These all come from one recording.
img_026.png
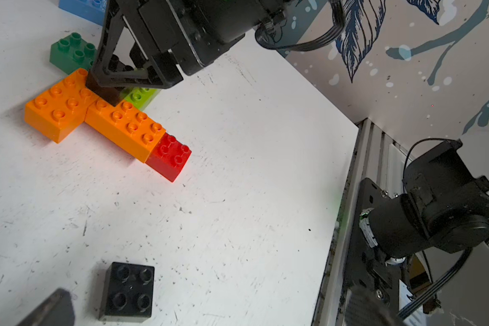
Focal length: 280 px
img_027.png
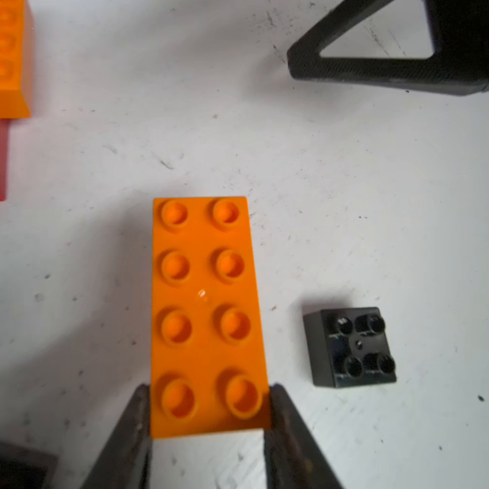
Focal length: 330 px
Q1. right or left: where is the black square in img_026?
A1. left

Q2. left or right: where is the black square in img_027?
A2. right

